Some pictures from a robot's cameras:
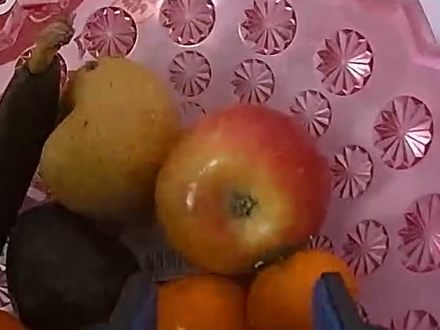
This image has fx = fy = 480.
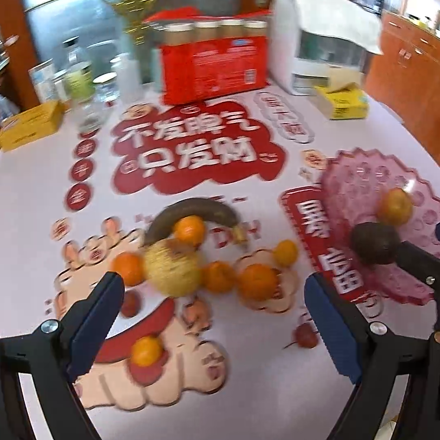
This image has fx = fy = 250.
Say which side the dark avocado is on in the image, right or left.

right

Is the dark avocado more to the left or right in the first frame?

left

